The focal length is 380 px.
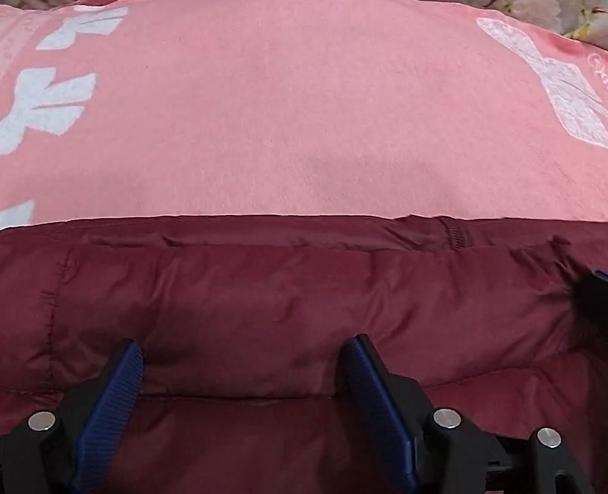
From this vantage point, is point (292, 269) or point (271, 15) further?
point (271, 15)

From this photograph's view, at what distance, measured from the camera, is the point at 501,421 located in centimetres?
10.6

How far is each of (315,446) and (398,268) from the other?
0.068 meters

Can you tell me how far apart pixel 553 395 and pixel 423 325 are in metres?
0.064

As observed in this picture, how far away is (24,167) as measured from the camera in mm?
210

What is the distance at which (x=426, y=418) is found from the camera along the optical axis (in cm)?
7.8

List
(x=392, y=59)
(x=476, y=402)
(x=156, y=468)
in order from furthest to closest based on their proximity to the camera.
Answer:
1. (x=392, y=59)
2. (x=476, y=402)
3. (x=156, y=468)

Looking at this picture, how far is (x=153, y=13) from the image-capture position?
1.091 feet

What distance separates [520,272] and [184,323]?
0.436ft

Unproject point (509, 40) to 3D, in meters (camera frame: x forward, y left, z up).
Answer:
(0.438, -0.316, 0.298)

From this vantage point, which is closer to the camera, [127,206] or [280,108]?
[127,206]

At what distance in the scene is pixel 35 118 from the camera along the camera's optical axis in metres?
0.238

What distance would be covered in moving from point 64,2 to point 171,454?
560 mm

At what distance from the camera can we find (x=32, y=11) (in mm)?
326

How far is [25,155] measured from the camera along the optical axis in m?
0.217

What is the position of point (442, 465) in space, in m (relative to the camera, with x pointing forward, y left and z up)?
(0.065, -0.030, -0.044)

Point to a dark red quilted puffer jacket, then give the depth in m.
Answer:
[256,291], 0.118 m

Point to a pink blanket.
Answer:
[275,109]

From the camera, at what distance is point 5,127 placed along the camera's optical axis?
0.742 ft
